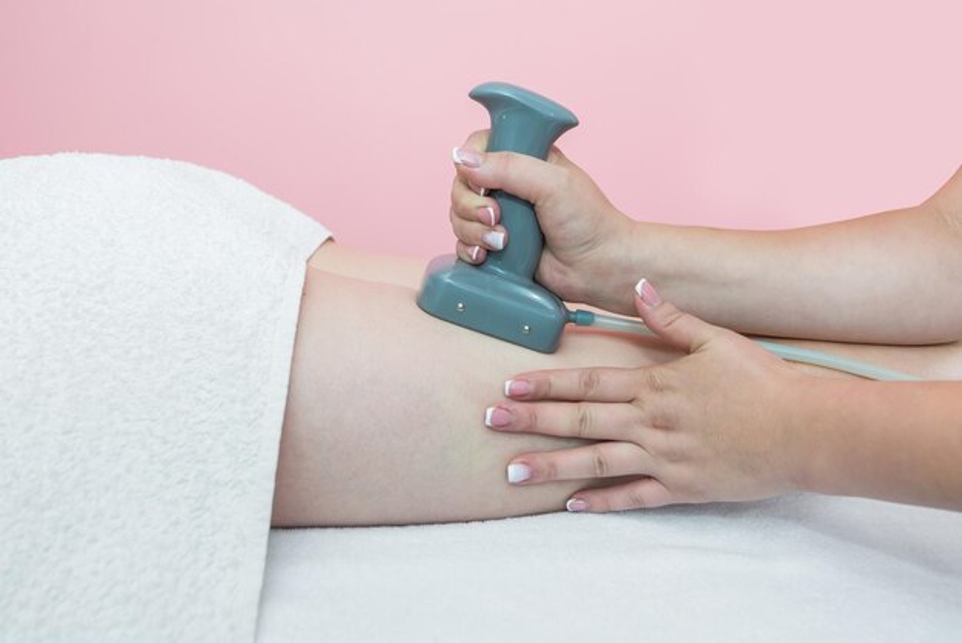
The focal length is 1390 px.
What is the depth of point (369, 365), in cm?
75.7
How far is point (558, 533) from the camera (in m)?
0.771
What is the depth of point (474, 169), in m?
0.794
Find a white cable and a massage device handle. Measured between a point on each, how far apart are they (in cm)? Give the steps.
White cable: at (766, 345), depth ≈ 84.9 cm
Massage device handle: at (532, 140), depth ≈ 79.7 cm
Gap across the image ≈ 18.7 cm
Depth gap = 84.9 − 79.7 = 5.2 cm
Total distance = √(gap across the image² + depth gap²) = √(18.7² + 5.2²) = 19.4 cm
